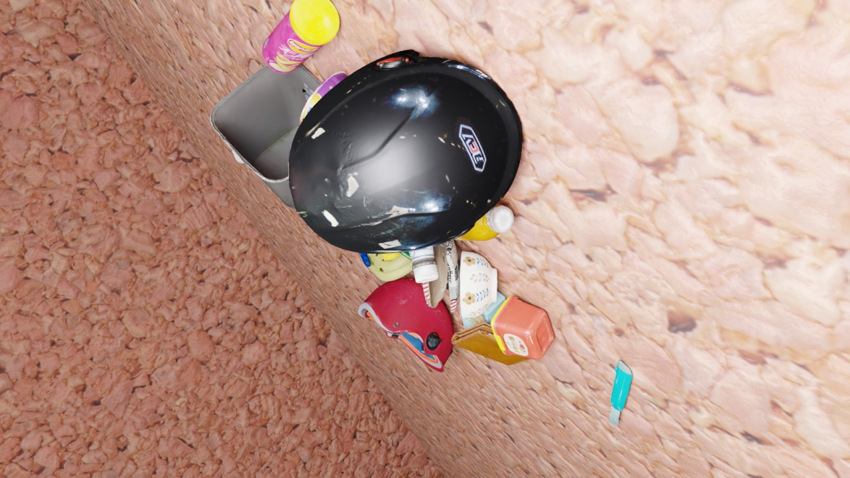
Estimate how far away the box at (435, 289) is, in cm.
103.4
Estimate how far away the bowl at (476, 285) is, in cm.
102.4
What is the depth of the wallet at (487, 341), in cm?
110.5
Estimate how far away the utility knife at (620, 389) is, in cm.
97.2
